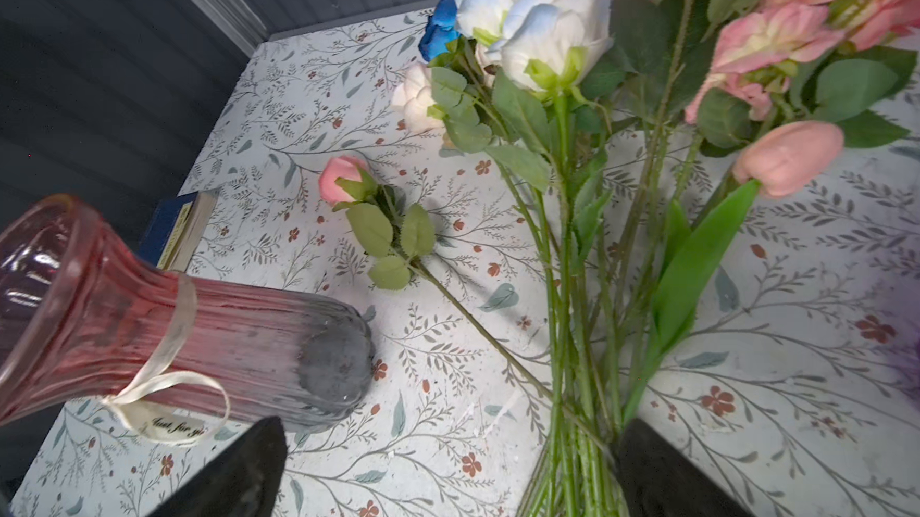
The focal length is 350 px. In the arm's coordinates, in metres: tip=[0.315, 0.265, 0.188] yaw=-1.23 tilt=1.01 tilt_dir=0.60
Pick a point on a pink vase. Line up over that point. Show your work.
Pink vase: at (72, 276)
Where the gripper would land: (546, 438)
Gap right in the picture ≈ -0.144 m
Gap up in the picture ≈ 0.053 m
Picture right, in the arm's axes = (cos(yaw), sin(yaw)) = (cos(-1.23), sin(-1.23)) = (0.334, -0.942)
Picture up, in the arm's axes = (-sin(yaw), cos(yaw)) = (0.942, 0.334)
Move = gap right × picture right + gap up × picture up = -0.144 × (0.334, -0.942) + 0.053 × (0.942, 0.334) = (0.002, 0.153) m
Target = tip + move = (0.315, 0.265) + (0.002, 0.153) = (0.317, 0.418) m
Length of the move = √(0.002² + 0.153²) = 0.153 m
Lined up to begin with (within 0.02 m)? 0.153 ≥ 0.02, so no
